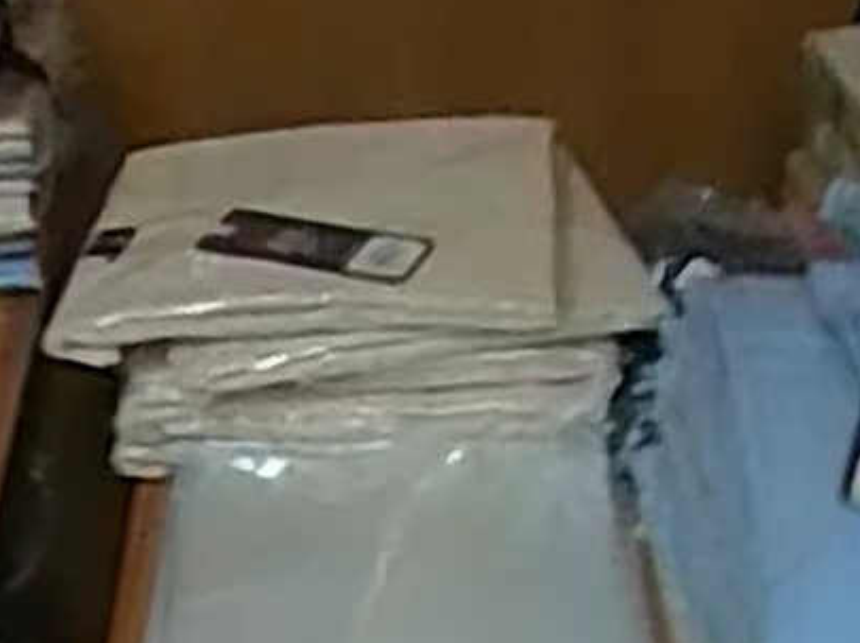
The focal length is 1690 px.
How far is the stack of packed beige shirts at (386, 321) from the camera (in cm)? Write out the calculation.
Edges: (41, 349), (652, 277)
Physical span ≈ 33.6 cm
Span in the image = sqrt((652 - 41)^2 + (349 - 277)^2) = 615 px
Depth = focal length * physical span / span in the image = 1690 * 33.6 / 615 = 92.3 cm
